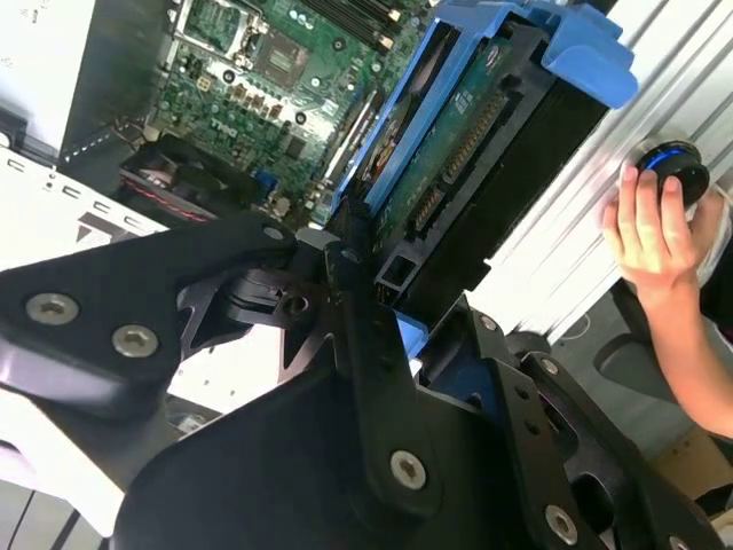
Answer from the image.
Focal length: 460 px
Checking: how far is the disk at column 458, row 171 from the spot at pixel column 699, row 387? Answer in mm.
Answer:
Roughly 670 mm.
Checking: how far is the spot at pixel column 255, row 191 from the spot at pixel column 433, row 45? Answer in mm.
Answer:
Roughly 267 mm.
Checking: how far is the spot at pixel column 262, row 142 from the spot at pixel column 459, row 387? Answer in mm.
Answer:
Roughly 393 mm.
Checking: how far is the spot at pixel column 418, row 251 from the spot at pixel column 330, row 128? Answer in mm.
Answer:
Roughly 354 mm.
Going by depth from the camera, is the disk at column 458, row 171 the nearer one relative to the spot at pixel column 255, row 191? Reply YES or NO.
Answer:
YES
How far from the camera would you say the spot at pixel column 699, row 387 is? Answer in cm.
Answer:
Maybe 59.5 cm.
